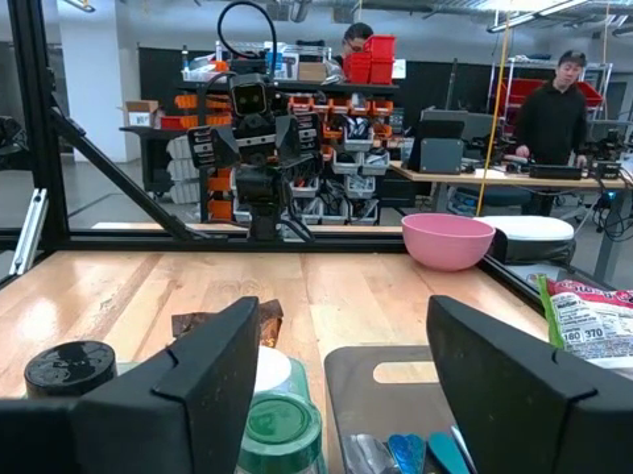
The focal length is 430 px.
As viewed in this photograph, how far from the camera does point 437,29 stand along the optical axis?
512.5 centimetres

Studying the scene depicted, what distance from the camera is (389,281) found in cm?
66.3

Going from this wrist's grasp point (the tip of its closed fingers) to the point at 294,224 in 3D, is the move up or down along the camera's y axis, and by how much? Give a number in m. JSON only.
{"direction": "up", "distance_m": 0.042}

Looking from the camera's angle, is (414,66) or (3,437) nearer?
(3,437)

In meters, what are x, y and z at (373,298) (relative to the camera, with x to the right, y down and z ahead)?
(0.080, 0.086, 0.601)

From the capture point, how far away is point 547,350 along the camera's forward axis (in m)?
0.074

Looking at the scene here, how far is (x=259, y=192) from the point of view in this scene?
72.6 centimetres

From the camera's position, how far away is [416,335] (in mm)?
505

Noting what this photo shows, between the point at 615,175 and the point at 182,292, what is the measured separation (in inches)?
106.53

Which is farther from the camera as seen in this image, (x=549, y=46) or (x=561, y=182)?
(x=549, y=46)

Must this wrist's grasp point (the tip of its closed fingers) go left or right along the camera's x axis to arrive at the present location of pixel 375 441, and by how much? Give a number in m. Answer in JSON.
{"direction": "right", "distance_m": 0.036}

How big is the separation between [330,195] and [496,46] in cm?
400.2

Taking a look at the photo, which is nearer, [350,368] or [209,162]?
[350,368]

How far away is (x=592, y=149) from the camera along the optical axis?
121.89 inches

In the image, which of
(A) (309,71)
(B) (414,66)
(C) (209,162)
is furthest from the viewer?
(B) (414,66)

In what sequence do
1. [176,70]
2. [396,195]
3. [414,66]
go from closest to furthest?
[396,195], [176,70], [414,66]

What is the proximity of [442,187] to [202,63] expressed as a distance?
1.687m

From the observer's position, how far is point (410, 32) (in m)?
5.140

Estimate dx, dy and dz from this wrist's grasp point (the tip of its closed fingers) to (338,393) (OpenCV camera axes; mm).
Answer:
(8, 90, 190)

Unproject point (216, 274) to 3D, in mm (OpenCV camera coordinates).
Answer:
(-154, 58, 654)

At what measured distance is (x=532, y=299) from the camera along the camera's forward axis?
0.594 meters

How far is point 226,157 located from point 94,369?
0.385m

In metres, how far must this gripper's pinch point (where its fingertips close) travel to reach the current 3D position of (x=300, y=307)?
0.460

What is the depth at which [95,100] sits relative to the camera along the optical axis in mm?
5099

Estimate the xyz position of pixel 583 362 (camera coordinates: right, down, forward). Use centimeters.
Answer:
(4.3, 2.0, 7.0)

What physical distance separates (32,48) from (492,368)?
0.780 meters

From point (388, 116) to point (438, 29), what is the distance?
350.5 cm
